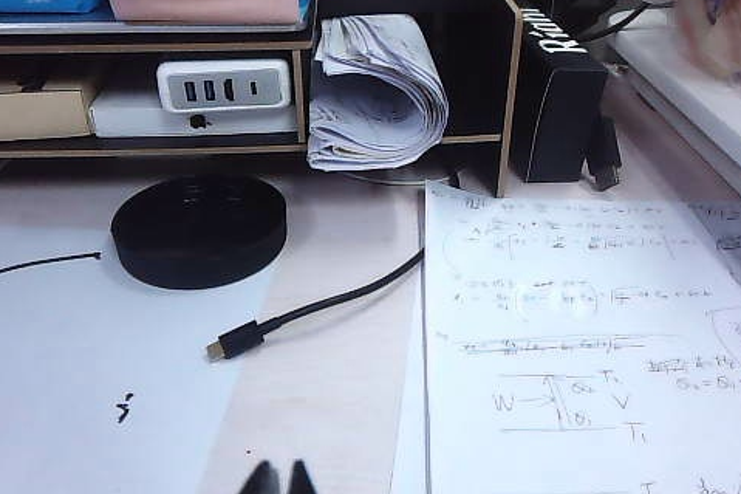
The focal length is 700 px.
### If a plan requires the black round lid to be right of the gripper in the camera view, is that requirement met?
no

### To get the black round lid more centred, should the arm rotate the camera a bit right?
no

